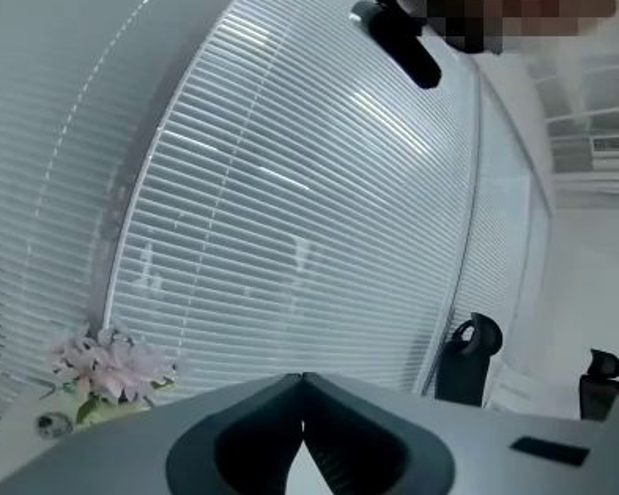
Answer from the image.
(1) Camera distance of pixel (106, 316) (centimeters)?
Solution: 34.0 centimetres.
(2) Camera distance of pixel (415, 353) (centimeters)?
Solution: 82.5 centimetres.
(3) Camera distance of pixel (377, 177) (centimeters)?
Solution: 65.4 centimetres.
(4) Camera distance of pixel (473, 215) (centimeters)?
Solution: 94.8 centimetres.
(5) Camera distance of pixel (433, 182) (centimeters)?
Solution: 79.0 centimetres.
(6) Camera distance of pixel (405, 355) (centimeters)?
Solution: 79.4 centimetres.
(7) Find the distance between pixel (153, 241) and the camera. [centimeters]
Solution: 39.0 centimetres.
